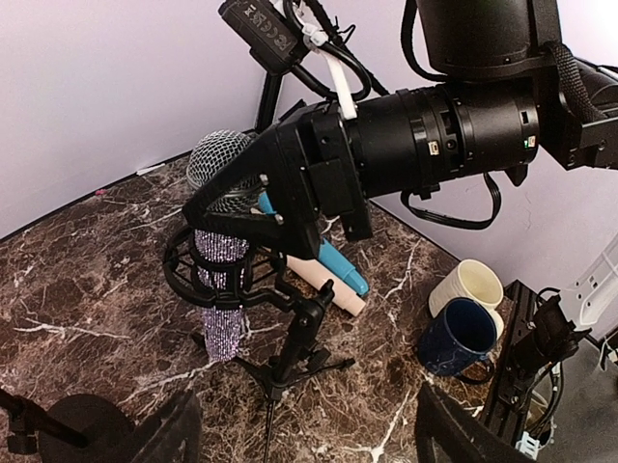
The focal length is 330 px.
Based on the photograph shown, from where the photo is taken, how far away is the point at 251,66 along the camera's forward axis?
2.275ft

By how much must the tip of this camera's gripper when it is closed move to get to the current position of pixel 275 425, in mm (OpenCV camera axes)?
(-30, 161, 233)

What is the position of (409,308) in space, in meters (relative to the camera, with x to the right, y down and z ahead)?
(0.172, 0.119, 0.495)

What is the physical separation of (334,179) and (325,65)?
64.2 cm

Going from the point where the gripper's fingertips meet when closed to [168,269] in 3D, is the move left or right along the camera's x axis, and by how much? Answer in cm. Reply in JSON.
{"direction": "left", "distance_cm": 10.2}

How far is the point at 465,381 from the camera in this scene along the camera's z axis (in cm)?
40.4

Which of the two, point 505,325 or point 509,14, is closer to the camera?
point 509,14

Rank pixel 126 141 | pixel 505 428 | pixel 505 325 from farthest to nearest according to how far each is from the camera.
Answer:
1. pixel 126 141
2. pixel 505 325
3. pixel 505 428

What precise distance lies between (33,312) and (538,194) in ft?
2.783

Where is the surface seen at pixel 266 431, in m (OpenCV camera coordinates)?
(-0.038, 0.219, 0.318)

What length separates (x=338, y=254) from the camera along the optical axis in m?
0.500

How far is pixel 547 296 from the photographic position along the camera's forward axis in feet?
1.904

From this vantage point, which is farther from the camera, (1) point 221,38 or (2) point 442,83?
(1) point 221,38

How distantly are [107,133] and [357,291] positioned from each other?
1.637ft

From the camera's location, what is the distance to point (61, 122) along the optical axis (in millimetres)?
411

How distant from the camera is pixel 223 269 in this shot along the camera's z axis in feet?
0.743

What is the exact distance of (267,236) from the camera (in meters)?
0.176

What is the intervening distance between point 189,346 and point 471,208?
578mm

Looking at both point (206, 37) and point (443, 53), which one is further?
point (206, 37)

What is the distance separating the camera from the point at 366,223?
0.156 m

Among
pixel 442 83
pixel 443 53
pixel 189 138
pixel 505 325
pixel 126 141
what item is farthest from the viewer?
pixel 189 138

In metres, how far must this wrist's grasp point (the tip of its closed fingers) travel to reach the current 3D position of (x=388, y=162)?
0.117

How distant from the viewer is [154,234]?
19.01 inches

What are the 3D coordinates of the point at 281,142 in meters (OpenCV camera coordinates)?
(-0.008, -0.040, 0.143)

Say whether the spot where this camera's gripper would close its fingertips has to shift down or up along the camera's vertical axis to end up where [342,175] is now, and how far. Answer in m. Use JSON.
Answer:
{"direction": "up", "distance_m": 0.079}

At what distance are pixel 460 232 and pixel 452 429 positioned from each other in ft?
2.207

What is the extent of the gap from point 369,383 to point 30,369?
42.6 cm
